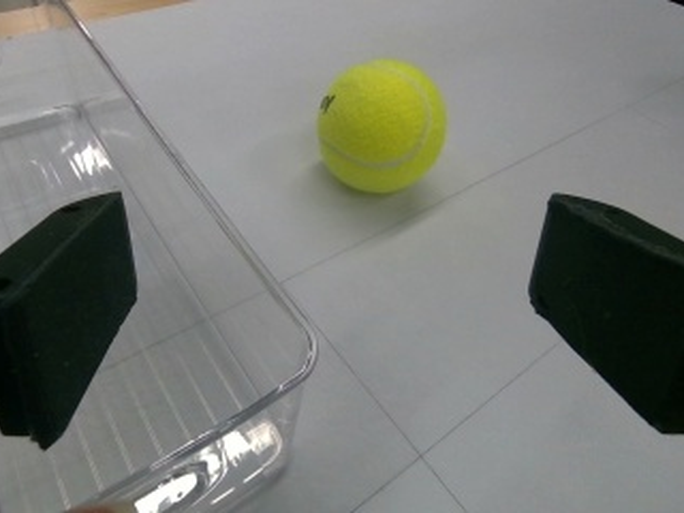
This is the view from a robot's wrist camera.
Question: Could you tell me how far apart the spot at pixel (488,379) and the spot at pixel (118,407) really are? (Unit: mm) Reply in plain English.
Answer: About 144 millimetres, straight-line.

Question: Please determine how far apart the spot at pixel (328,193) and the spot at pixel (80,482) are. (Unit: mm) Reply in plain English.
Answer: I get 173 millimetres.

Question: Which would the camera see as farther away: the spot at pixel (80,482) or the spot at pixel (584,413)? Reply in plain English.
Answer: That would be the spot at pixel (584,413).

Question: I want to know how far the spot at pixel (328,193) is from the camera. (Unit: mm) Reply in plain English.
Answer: It's about 255 millimetres away.

